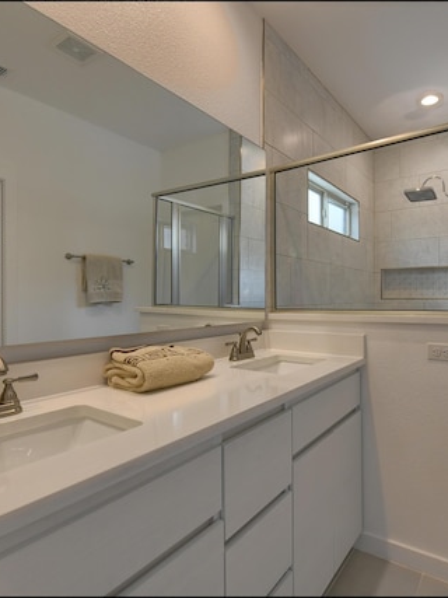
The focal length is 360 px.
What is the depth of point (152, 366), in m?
1.036
